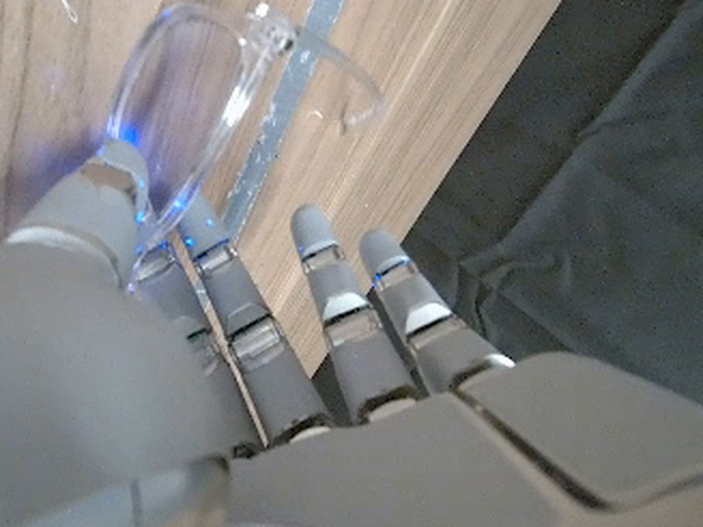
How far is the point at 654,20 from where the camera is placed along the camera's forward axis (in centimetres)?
37.7

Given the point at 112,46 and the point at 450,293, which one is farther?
the point at 450,293

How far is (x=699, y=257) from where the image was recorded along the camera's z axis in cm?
36.9

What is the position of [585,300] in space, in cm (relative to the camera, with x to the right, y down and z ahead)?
(16.5, 2.8, 39.9)

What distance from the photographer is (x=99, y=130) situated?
0.468 feet

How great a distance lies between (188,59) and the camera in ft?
0.514

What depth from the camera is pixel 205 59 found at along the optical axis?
0.535 feet

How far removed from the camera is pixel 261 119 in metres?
0.205

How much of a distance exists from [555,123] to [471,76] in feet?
0.278

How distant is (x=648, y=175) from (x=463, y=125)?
122 millimetres

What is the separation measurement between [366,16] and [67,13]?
5.37 inches

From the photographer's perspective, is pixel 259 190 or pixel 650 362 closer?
pixel 259 190

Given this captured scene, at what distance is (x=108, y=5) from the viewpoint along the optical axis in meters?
0.125

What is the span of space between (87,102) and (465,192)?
342mm

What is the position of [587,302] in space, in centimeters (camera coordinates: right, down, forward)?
(16.7, 2.9, 39.8)

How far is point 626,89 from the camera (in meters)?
0.384

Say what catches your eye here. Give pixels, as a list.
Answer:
- glasses (203, 82)

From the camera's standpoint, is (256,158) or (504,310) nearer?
(256,158)
